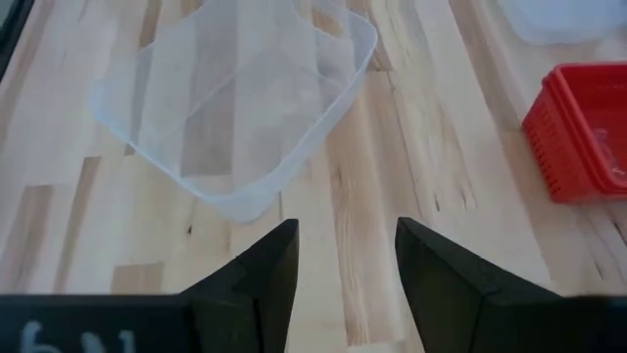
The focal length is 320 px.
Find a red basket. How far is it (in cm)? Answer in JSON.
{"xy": [575, 121], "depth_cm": 24.9}
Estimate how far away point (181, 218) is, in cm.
27.1
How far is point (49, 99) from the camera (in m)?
0.315
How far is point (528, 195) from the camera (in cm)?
29.5
